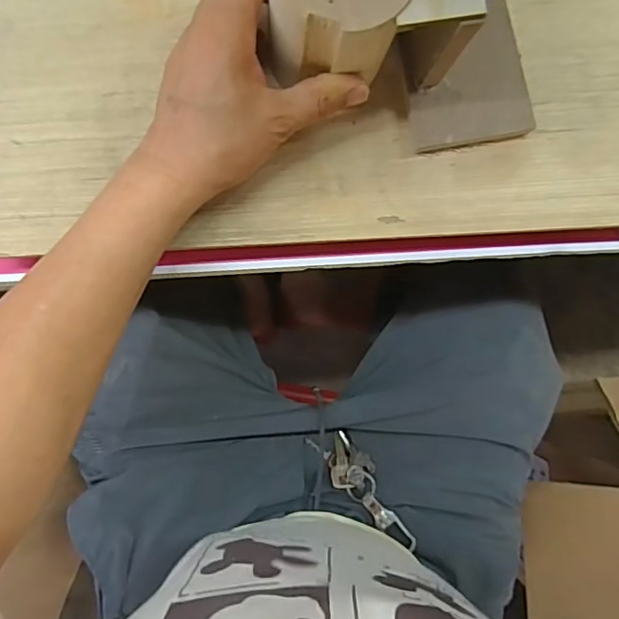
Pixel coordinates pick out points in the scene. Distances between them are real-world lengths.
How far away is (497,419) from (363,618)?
317mm

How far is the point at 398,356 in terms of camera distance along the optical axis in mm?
547

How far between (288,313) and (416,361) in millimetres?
497

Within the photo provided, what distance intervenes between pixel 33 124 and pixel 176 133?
0.410 feet

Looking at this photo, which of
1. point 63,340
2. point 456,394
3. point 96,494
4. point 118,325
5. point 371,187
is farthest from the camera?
point 456,394

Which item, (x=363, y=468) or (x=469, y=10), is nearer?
(x=469, y=10)

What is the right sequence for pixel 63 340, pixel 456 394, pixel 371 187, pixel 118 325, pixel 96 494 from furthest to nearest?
pixel 456 394
pixel 96 494
pixel 371 187
pixel 118 325
pixel 63 340

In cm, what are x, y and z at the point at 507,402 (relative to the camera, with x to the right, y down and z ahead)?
(18.1, 8.6, 51.9)

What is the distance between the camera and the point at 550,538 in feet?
2.003

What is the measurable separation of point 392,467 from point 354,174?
283 millimetres

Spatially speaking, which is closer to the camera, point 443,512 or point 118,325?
point 118,325

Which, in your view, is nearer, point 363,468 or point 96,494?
point 96,494

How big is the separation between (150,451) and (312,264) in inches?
9.36

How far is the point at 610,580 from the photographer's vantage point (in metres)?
0.568

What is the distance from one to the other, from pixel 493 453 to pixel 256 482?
0.222m

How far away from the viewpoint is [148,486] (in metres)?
0.483

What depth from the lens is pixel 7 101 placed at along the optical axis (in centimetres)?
34.7

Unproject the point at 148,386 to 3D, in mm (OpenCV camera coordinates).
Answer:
(-153, 71, 489)

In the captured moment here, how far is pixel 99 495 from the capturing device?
18.52 inches

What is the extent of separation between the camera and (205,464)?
49.2 cm

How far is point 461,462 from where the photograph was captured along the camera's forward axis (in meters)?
0.507

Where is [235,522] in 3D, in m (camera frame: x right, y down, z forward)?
(-0.070, 0.190, 0.481)

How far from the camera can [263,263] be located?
1.313 feet
